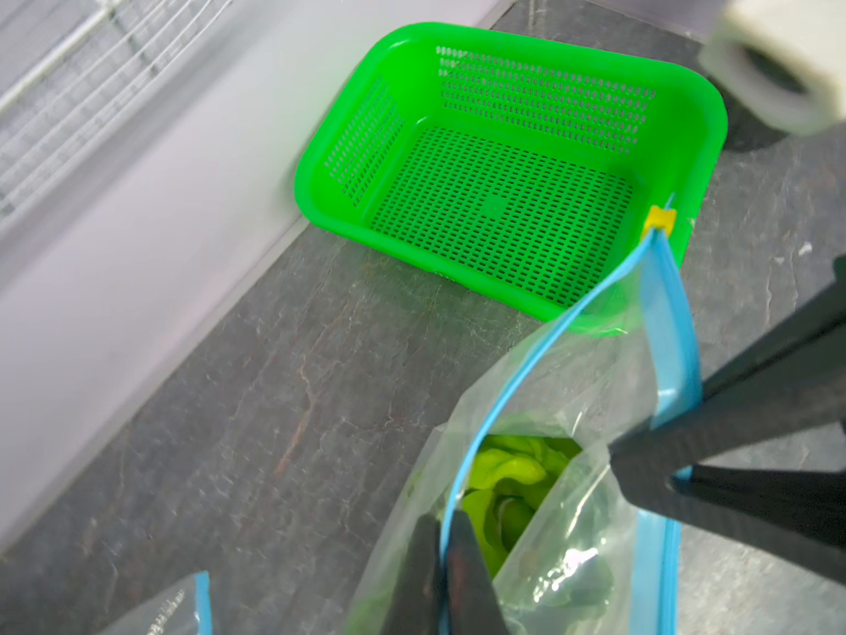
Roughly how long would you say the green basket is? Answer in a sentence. Lengthwise, the green basket comes in at around 372 millimetres.
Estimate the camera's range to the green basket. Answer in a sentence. The range from the camera to the green basket is 465 millimetres.
